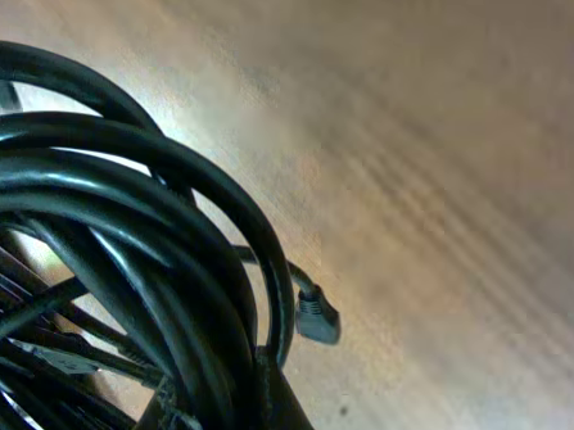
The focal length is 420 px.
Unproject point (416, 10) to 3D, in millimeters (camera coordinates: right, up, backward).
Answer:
(82, 132, -279)

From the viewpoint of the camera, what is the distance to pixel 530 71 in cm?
25.5

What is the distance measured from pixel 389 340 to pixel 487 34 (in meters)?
0.198

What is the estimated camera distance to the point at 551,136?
0.251 metres

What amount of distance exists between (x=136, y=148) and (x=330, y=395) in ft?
0.870

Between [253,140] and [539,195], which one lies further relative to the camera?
[253,140]

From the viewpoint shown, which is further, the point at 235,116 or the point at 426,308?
the point at 235,116

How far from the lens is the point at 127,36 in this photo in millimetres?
374

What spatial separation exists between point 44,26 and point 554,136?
0.473 m

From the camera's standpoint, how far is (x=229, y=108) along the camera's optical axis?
331 mm

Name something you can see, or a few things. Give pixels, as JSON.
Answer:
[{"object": "cables", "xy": [73, 229]}]

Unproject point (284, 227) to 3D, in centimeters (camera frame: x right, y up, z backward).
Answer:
(-0.3, -0.9, -31.2)

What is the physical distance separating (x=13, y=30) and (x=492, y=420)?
0.578 m

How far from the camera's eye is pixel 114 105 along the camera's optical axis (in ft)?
0.275

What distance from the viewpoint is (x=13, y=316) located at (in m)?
0.103

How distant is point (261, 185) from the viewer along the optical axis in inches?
12.58

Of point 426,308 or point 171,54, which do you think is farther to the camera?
point 171,54

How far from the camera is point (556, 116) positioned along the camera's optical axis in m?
0.251
